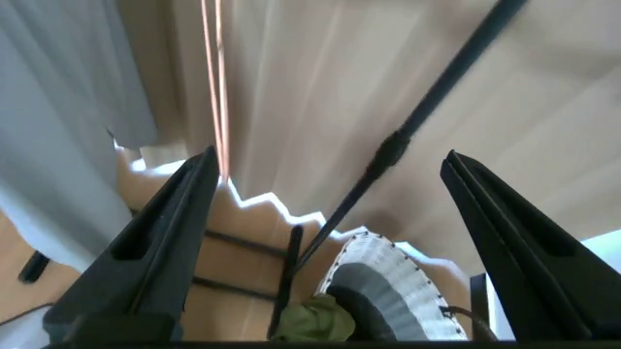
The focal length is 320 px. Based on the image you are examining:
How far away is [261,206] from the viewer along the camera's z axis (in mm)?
1096

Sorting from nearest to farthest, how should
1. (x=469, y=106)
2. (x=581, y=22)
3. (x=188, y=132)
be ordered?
(x=581, y=22) < (x=469, y=106) < (x=188, y=132)

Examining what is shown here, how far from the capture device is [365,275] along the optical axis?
0.80 metres

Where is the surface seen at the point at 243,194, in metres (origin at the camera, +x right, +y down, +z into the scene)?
(-0.230, 0.064, 1.092)

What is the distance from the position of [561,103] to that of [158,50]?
774 millimetres

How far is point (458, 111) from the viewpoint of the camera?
0.63 metres

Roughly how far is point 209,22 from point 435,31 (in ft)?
1.25

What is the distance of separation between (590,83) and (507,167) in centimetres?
25.6

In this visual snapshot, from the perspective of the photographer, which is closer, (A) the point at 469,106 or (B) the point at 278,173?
(A) the point at 469,106

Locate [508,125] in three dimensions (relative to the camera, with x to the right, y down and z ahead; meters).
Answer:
(0.410, -0.104, 0.643)

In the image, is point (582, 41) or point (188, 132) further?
point (188, 132)

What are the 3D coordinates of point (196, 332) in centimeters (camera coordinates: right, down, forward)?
(-32.7, 45.2, 90.6)

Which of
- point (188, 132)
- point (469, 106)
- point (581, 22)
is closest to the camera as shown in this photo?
point (581, 22)

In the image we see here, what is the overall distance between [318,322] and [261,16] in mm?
528

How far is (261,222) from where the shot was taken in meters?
1.07

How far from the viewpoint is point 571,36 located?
0.47 meters

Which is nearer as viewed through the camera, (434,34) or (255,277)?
(434,34)

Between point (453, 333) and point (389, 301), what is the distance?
0.19 m

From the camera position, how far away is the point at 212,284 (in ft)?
3.17

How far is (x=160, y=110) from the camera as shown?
0.79m

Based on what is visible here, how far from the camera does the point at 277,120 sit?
74.6 cm

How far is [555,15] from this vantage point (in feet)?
1.45

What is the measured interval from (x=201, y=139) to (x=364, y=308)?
640mm
